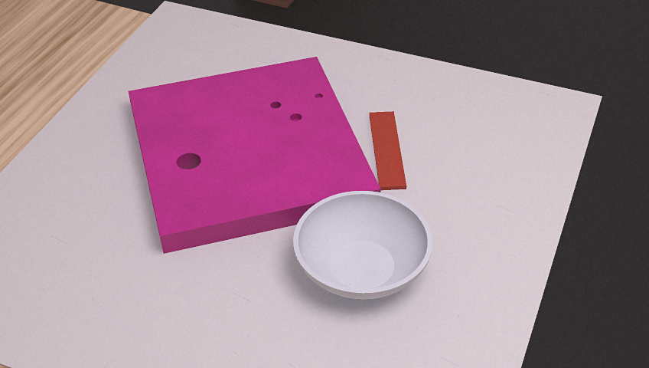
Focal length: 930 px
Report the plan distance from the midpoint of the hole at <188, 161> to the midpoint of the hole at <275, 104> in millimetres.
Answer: 95 millimeters
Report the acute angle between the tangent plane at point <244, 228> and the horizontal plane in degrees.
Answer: 90 degrees
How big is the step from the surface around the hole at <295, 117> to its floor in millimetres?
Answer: 6 millimeters
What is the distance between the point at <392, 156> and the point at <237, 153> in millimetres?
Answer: 124 millimeters
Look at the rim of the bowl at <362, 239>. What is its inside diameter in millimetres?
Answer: 90 millimeters
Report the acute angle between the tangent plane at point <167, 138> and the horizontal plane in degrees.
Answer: 0 degrees
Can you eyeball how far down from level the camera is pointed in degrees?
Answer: 43 degrees
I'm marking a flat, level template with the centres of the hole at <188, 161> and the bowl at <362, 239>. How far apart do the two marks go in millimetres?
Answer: 163 millimeters
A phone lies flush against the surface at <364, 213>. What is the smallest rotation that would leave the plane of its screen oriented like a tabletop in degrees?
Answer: 49 degrees
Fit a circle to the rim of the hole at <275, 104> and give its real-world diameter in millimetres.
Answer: 9 millimeters
